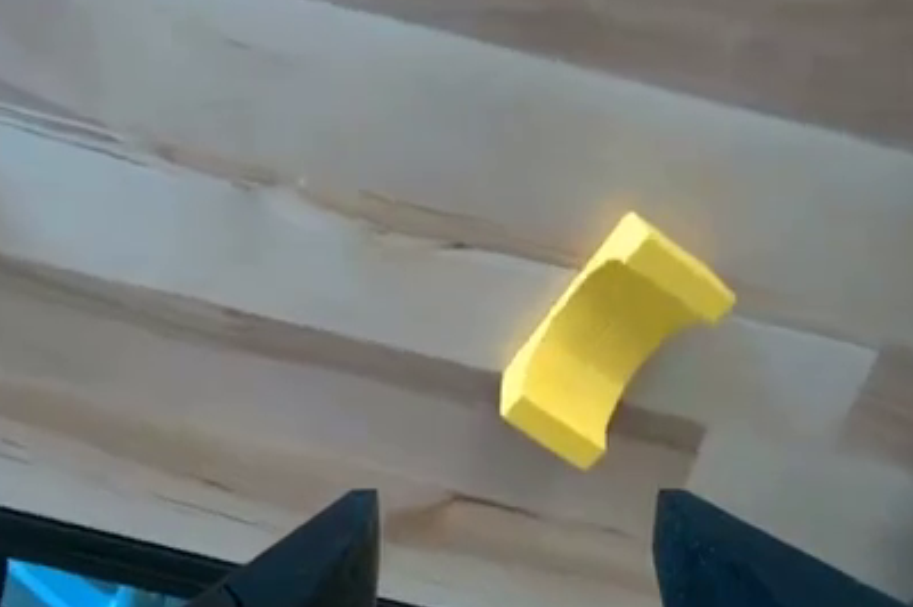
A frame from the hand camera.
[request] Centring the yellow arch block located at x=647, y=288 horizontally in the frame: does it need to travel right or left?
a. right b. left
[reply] b.
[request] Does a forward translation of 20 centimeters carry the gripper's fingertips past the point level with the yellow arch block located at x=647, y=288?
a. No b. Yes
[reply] b.
